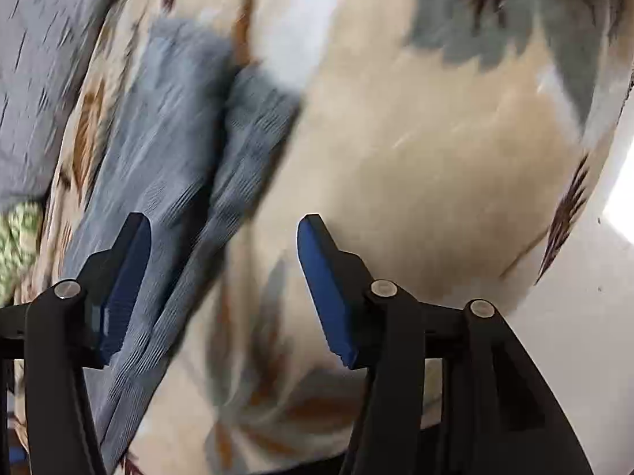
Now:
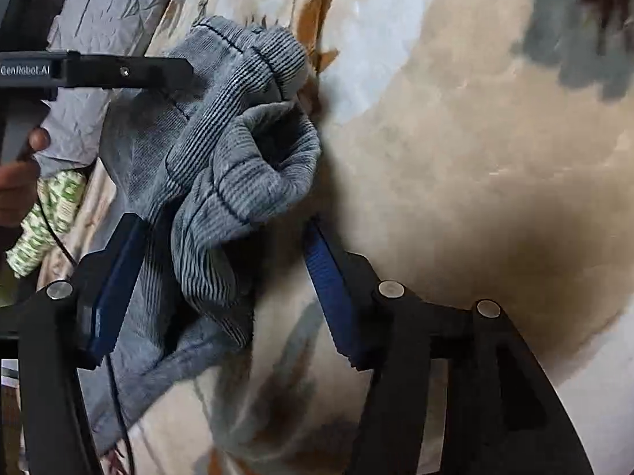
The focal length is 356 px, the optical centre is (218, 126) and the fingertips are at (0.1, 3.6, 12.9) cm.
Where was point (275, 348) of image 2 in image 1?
[252, 314]
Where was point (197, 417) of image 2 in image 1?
[194, 398]
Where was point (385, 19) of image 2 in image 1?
[300, 28]
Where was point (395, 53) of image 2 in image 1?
[312, 55]
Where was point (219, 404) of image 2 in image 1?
[211, 380]
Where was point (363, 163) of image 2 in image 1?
[296, 150]
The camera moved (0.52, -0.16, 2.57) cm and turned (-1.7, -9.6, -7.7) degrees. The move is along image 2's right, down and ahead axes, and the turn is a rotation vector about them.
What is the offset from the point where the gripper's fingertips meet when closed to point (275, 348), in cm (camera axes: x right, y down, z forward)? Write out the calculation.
Same point in image 1: (252, 314)
Lens distortion: too large to triangulate
Estimated depth: about 11.7 cm
Right of the camera: about 2.2 cm
Down from the camera: about 8.6 cm
Offset = (right, down, depth) - fingertips = (2.2, 8.6, 11.7) - (0.1, 3.6, 12.9) = (2.1, 5.0, -1.2) cm
Between the fingers? no
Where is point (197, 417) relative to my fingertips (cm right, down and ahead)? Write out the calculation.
Same point in image 1: (194, 398)
Lens distortion: too large to triangulate
Estimated depth: about 13.2 cm
Right of the camera: about -1.0 cm
Down from the camera: about 14.5 cm
Offset = (right, down, depth) - fingertips = (-1.0, 14.5, 13.2) - (0.1, 3.6, 12.9) = (-1.1, 10.9, 0.3) cm
Between the fingers? no
